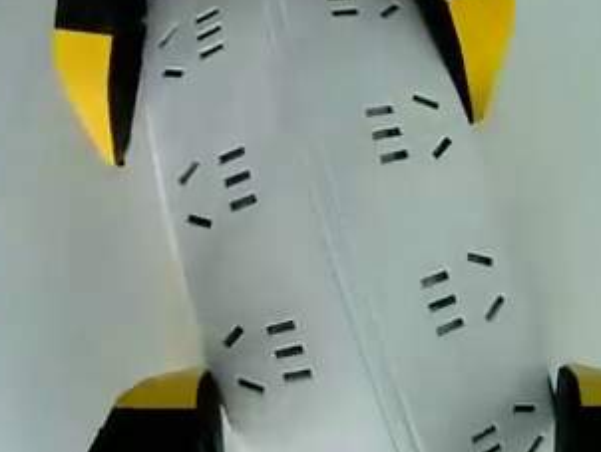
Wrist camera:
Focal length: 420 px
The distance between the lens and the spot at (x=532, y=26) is 131 mm.
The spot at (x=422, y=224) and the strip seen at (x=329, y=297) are 31 mm apart.
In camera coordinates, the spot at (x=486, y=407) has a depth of 98 mm.
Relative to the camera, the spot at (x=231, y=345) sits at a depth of 110 mm.
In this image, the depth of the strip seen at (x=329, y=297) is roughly 104 mm.
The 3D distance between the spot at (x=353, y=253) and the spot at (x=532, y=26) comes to 115 mm.
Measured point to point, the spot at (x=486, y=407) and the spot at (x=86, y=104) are 143 mm apart.
